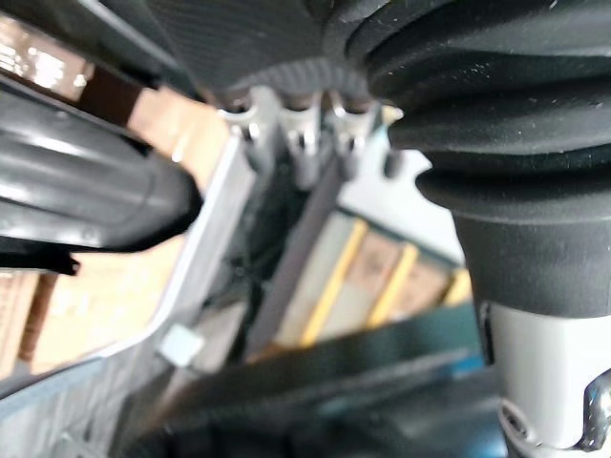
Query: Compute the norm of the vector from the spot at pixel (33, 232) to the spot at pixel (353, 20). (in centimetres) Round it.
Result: About 30 centimetres.
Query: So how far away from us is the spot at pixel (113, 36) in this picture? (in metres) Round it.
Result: About 0.22 metres.
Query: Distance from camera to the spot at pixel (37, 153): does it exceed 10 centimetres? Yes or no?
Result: Yes.
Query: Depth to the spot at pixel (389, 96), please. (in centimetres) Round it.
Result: About 7 centimetres.
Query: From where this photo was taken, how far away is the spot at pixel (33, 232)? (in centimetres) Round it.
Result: About 24 centimetres.
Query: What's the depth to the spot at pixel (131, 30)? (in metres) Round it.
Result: About 0.23 metres.
